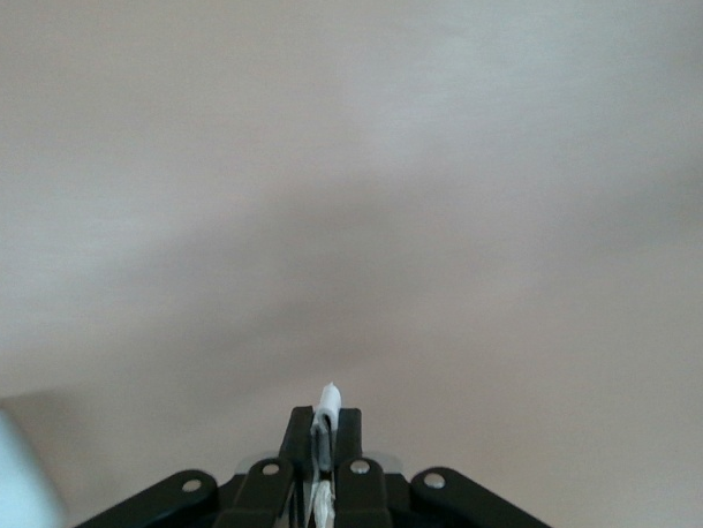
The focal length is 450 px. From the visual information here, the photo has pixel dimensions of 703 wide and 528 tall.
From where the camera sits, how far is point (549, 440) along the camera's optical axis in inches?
14.51

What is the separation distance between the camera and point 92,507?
42.7cm

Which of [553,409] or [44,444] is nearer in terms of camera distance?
[553,409]

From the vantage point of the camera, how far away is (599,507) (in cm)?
38.0

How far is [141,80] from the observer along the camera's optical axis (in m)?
0.32

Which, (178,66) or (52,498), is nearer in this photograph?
(178,66)

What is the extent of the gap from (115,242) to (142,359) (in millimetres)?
102

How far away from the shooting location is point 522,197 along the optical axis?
0.32 m

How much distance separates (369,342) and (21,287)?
0.29 metres

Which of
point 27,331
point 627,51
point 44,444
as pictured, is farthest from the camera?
point 44,444

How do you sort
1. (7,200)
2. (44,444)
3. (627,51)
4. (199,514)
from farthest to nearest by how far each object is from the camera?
(44,444) → (7,200) → (627,51) → (199,514)

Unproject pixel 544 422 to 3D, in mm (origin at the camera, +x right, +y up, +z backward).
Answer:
(160, -131, -365)

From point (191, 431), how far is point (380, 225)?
9.86 inches

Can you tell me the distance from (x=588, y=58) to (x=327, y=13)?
0.582ft

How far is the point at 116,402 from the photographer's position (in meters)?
0.39

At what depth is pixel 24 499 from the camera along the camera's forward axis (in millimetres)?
388

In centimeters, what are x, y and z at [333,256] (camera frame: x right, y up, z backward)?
(-1.4, 0.6, -34.5)

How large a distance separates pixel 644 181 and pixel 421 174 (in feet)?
0.52

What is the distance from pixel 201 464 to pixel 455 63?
0.39 metres

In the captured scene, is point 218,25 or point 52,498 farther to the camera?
point 52,498

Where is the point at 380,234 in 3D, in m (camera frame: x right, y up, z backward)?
(0.022, 0.022, -0.337)

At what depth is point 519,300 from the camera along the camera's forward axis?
0.34 m

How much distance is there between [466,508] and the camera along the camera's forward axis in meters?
0.10
